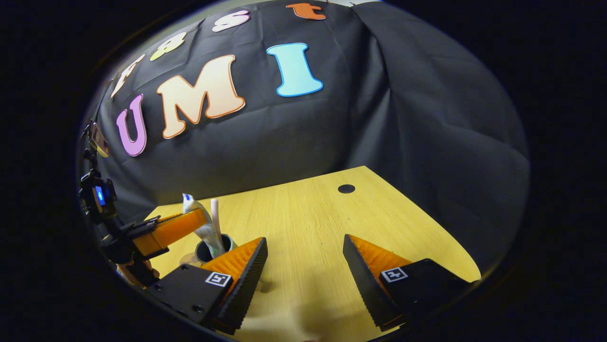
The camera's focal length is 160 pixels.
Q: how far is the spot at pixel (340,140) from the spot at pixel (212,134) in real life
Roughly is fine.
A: ~0.47 metres
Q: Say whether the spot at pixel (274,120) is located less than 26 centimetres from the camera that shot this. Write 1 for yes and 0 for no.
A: 0
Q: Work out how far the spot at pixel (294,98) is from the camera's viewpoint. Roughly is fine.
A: ~0.46 metres
